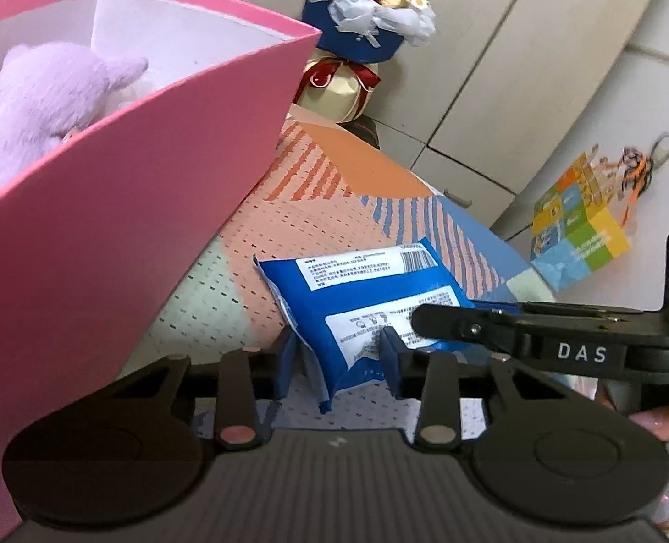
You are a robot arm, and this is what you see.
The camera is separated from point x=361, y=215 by 10.4 inches.
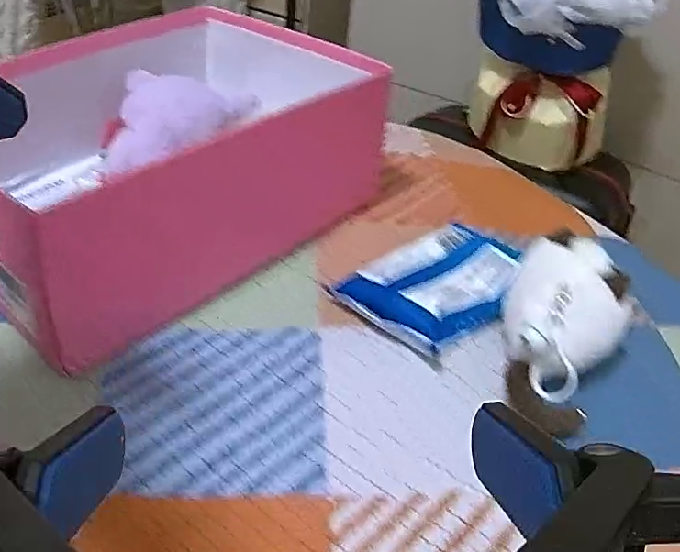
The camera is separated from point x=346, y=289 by 16.5 inches.
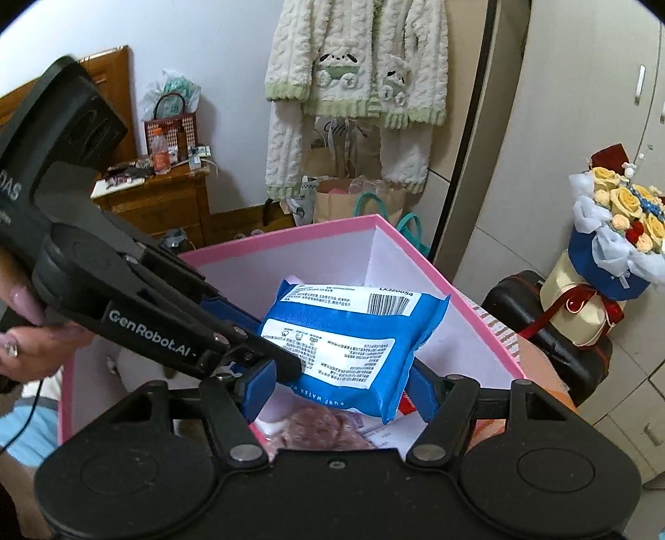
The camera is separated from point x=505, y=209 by 30.0 inches.
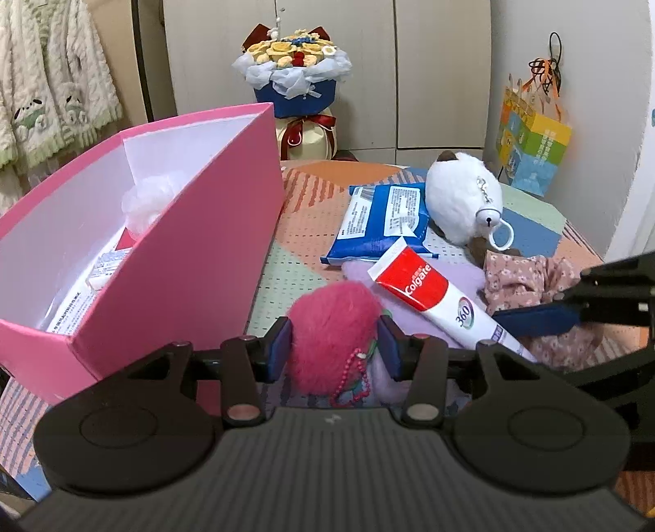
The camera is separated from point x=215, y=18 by 26.1 inches.
